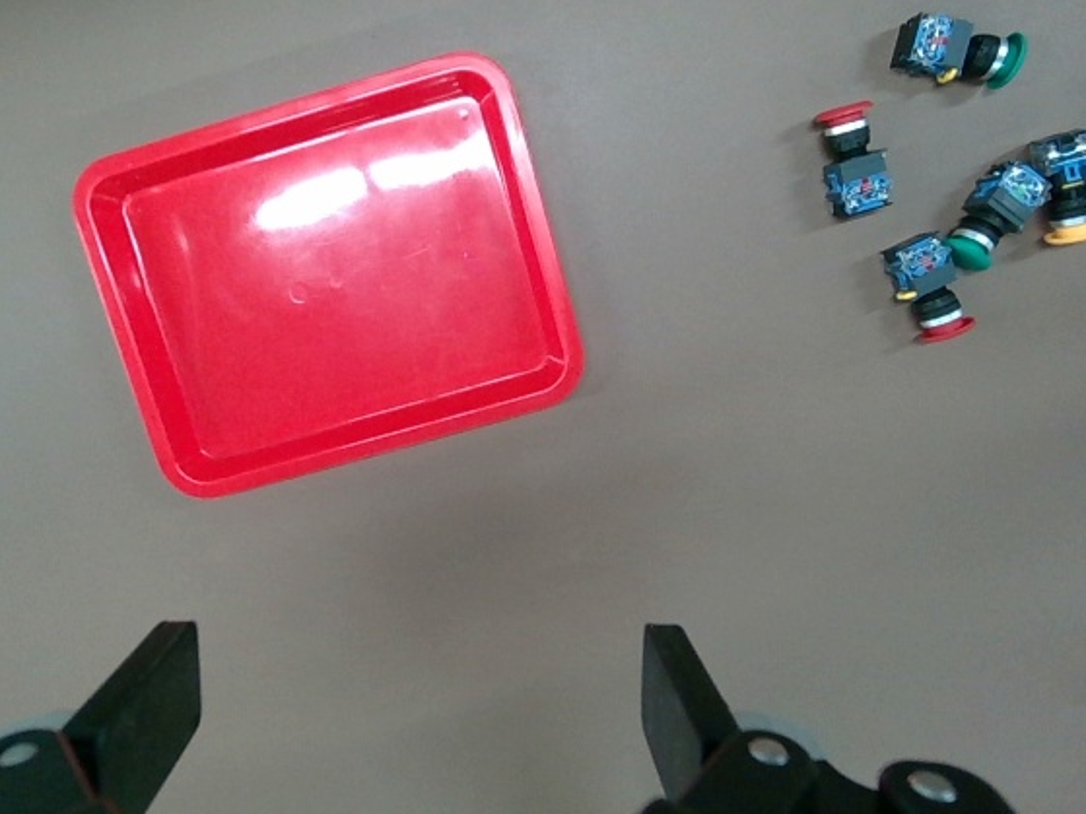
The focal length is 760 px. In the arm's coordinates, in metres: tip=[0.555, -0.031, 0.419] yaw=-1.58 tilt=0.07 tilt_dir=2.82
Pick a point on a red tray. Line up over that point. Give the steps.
Red tray: at (329, 274)
Where the gripper would land: (469, 352)
Gap right in the image ≈ -0.106 m
Gap up in the image ≈ 0.061 m
Image right, in the arm's axes = (cos(yaw), sin(yaw)) = (cos(-1.58), sin(-1.58)) = (-0.009, -1.000)
Image up, in the arm's axes = (-sin(yaw), cos(yaw)) = (1.000, -0.009)
Move = gap right * image right + gap up * image up = -0.106 * (-0.009, -1.000) + 0.061 * (1.000, -0.009) = (0.062, 0.105) m
Target = tip + move = (0.555, -0.031) + (0.062, 0.105) = (0.617, 0.074) m
Distance to move = sqrt(0.062^2 + 0.105^2) = 0.122 m
Lined up before the move (within 0.02 m)? 0.122 >= 0.02, so no
